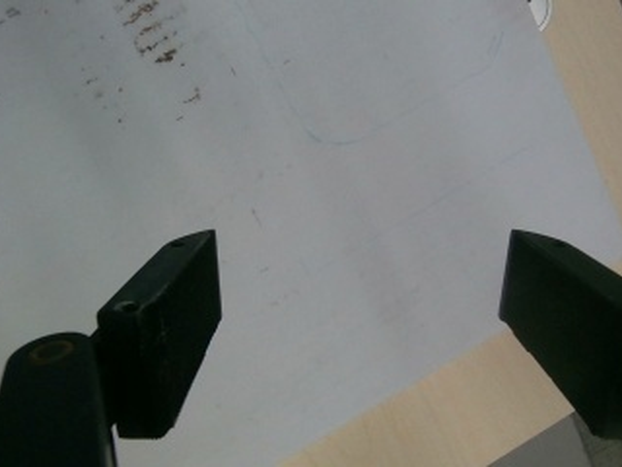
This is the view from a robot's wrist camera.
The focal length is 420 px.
the spot at [615, 195] camera range	37.0 centimeters
the spot at [245, 102] distance from viewpoint	30.9 centimeters
point-to-point distance the spot at [586, 117]–the spot at [265, 90]	27.9 centimeters
the spot at [265, 90] z-depth	30.9 centimeters
the spot at [586, 117] compared to the spot at [18, 232], nearer	the spot at [18, 232]
depth reading for the spot at [374, 121]	31.9 centimeters
